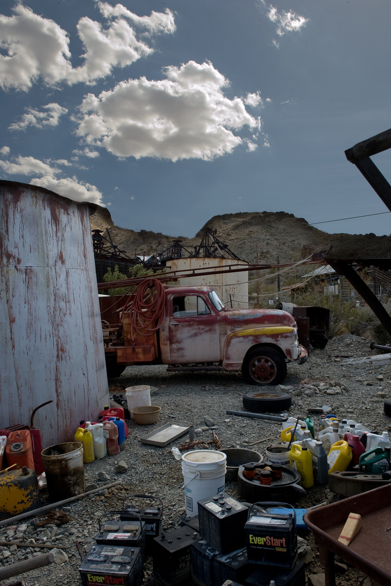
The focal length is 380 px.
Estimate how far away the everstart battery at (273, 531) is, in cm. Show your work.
Endpoints: (270, 501), (270, 566)
True size ≈ 36.1 cm
Size in pixels = 566 − 501 = 65 px
Distance = focal length × true size ÷ size in pixels = 380 × 36.1 ÷ 65 = 211.0 cm
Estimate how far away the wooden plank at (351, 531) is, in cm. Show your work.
Endpoints: (358, 514), (344, 544)
True size ≈ 18.7 cm
Size in pixels = √((358 − 344)² + (544 − 514)²) = 33 px
Distance = focal length × true size ÷ size in pixels = 380 × 18.7 ÷ 33 = 215.3 cm
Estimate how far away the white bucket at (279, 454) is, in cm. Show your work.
Endpoints: (265, 453), (289, 453)
True size ≈ 22.4 cm
Size in pixels = 289 − 265 = 24 px
Distance = focal length × true size ÷ size in pixels = 380 × 22.4 ÷ 24 = 354.7 cm
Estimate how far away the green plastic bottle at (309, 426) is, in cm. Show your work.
Endpoints: (306, 417), (314, 438)
True size ≈ 24.3 cm
Size in pixels = √((314 − 306)² + (438 − 417)²) = 22 px
Distance = focal length × true size ÷ size in pixels = 380 × 24.3 ÷ 22 = 419.7 cm
